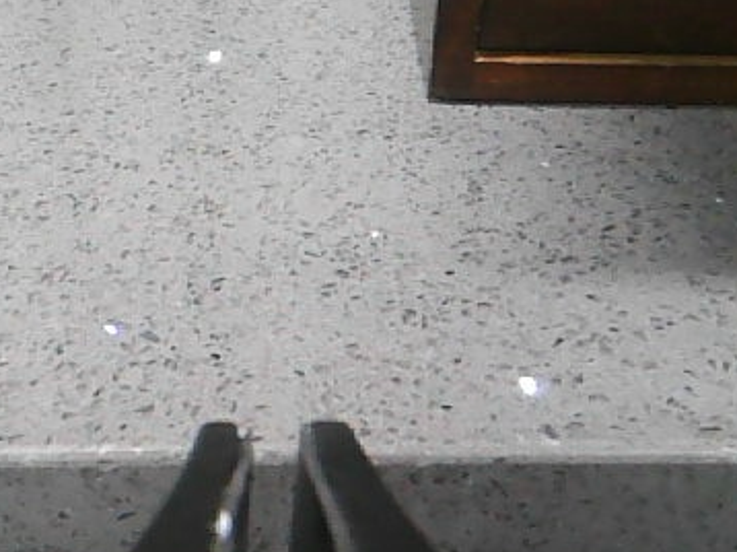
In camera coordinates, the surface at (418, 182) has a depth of 10.1 in.
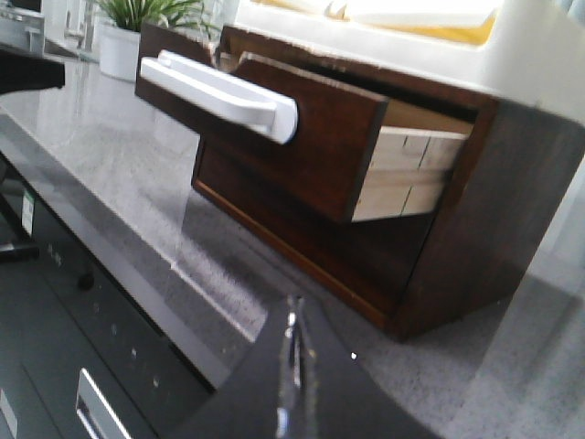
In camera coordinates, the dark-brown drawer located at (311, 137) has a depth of 11.4 in.
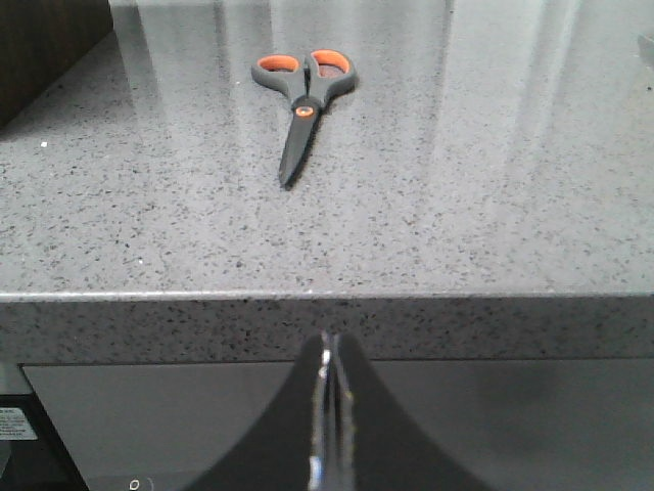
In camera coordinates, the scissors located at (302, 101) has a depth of 13.1 in.
